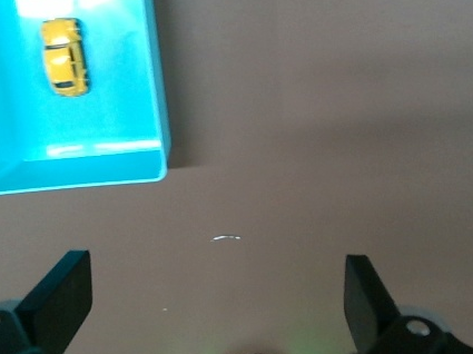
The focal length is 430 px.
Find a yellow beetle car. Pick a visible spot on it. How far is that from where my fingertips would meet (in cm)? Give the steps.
Where the fingertips would meet: pixel (219, 279), depth ≈ 16.4 cm
Yellow beetle car: pixel (62, 55), depth ≈ 55.7 cm
Ahead = object depth − fingertip depth = 55.7 − 16.4 = 39.3 cm
Right of the fingertips ≈ -22.7 cm
Down from the fingertips ≈ -14.1 cm
Straight-line distance = √(ahead² + right² + down²) = √(39.3² + (-22.7)² + (-14.1)²) = 47.5 cm
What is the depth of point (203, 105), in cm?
60.9
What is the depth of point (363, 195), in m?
0.642
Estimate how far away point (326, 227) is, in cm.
65.3
